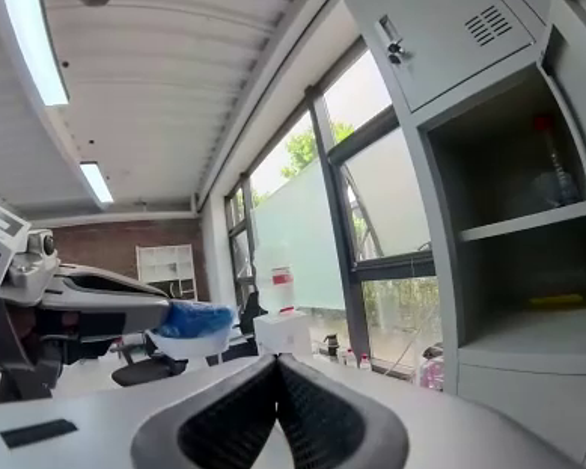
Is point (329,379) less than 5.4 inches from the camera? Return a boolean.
True
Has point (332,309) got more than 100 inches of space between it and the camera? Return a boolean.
False
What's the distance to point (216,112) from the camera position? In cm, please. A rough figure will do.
223 centimetres.
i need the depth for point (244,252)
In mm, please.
3421 millimetres.
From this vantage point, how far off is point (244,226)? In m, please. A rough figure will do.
3.27 metres.
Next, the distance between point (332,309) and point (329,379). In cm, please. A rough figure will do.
180 centimetres.
